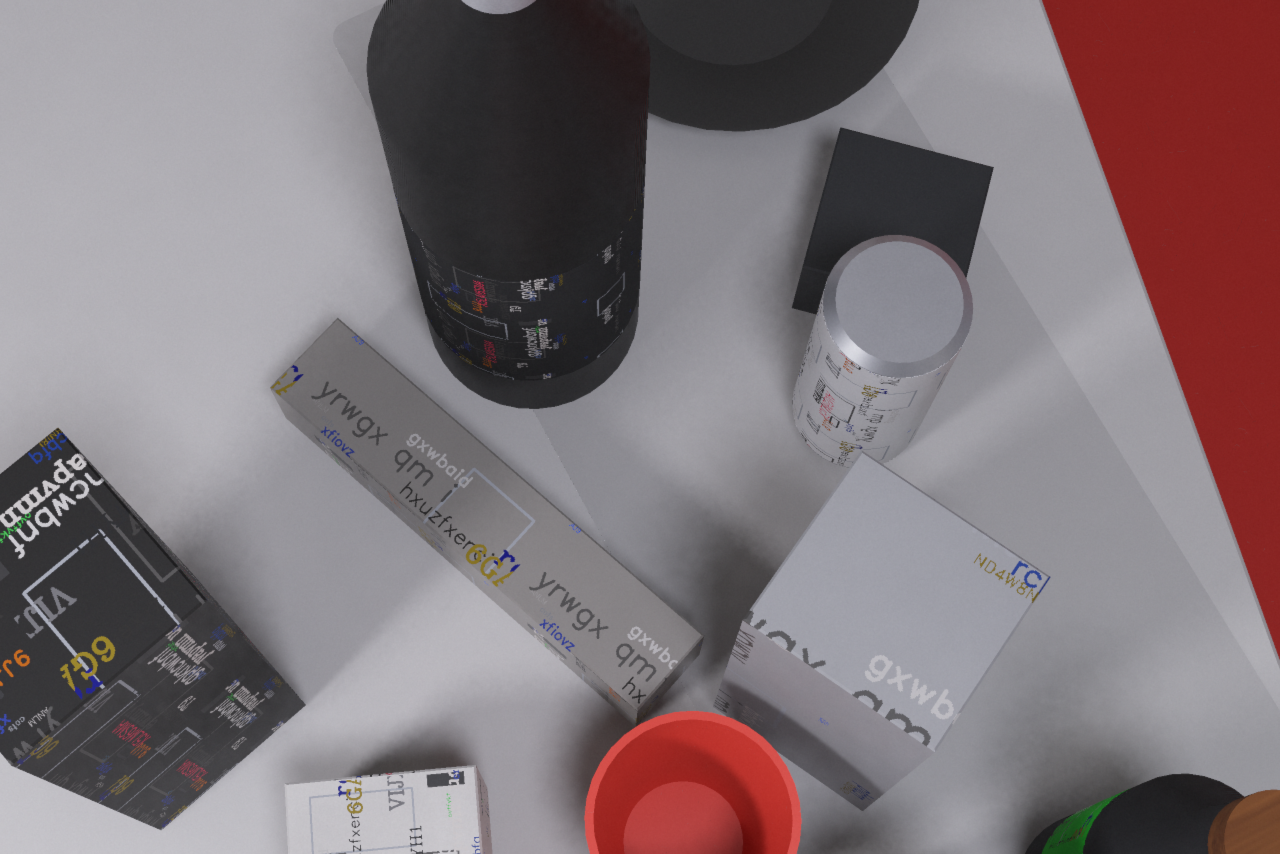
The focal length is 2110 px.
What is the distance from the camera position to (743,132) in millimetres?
900

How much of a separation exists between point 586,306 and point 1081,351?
0.765 ft

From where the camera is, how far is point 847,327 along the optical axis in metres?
0.735

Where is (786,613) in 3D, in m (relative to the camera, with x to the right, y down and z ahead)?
(0.045, 0.058, 0.652)

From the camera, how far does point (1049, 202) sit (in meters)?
0.894

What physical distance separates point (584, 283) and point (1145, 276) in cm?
100.3

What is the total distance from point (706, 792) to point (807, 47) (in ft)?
1.049

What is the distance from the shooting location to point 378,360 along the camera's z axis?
2.699 ft

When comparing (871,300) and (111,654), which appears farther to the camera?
(871,300)

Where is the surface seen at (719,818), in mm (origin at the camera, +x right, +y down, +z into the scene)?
(31, 152, 817)

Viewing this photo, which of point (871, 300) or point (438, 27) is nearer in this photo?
point (438, 27)

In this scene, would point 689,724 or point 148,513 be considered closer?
point 689,724

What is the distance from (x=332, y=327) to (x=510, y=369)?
7.3cm

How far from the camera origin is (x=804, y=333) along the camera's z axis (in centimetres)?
87.6

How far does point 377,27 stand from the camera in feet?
2.136

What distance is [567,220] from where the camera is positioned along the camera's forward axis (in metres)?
0.672

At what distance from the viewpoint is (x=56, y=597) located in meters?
0.622

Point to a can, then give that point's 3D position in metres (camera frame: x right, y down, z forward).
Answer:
[880,348], at (0.084, -0.027, 0.734)
